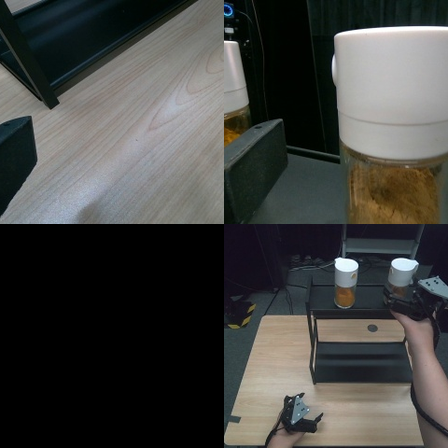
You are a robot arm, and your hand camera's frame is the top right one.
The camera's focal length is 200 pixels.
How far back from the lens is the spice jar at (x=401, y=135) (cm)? The camera is 7.1 cm from the spice jar at (x=401, y=135).
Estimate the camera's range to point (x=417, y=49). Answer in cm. 6.2 cm.
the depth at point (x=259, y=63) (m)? 1.347 m, roughly.
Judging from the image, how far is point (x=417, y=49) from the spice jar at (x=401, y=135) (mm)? Just about 30 mm.
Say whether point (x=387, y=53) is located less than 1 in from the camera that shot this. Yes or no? No
